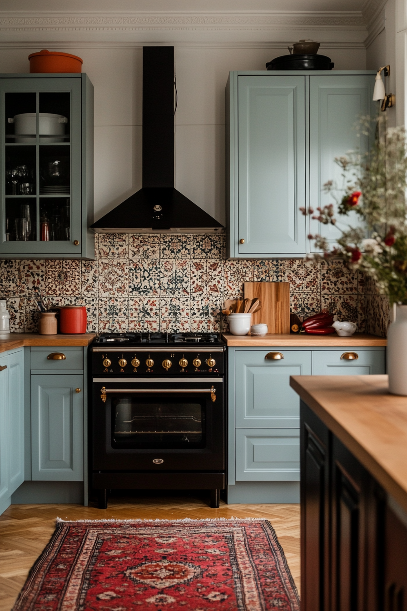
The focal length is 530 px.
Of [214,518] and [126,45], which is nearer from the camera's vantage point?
[214,518]

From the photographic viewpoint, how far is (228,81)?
339 centimetres

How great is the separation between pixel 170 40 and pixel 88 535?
3097 mm

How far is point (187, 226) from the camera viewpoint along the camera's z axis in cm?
324

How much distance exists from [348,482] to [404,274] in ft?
1.92

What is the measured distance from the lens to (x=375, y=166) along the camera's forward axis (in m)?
1.46

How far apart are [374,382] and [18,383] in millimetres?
2028

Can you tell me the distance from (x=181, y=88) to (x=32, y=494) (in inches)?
109

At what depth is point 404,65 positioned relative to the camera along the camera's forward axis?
286 cm

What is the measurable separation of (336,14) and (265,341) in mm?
2232

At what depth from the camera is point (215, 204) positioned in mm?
3572

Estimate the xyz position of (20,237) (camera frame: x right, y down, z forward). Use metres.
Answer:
(-1.14, -0.43, 3.27)

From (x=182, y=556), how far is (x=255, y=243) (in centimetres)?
179

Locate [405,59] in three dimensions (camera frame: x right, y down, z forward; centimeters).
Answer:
(110, -134, 285)

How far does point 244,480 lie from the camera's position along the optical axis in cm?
307

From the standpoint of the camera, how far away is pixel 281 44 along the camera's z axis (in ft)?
11.6

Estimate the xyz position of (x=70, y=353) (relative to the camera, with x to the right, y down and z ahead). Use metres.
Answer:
(-0.78, 0.28, 3.06)

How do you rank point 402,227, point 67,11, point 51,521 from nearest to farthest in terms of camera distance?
point 402,227
point 51,521
point 67,11

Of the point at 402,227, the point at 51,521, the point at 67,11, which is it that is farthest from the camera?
the point at 67,11

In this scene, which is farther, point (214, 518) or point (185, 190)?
point (185, 190)

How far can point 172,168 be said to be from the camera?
3348 millimetres

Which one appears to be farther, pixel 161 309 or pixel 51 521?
pixel 161 309

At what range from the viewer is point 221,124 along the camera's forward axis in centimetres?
356
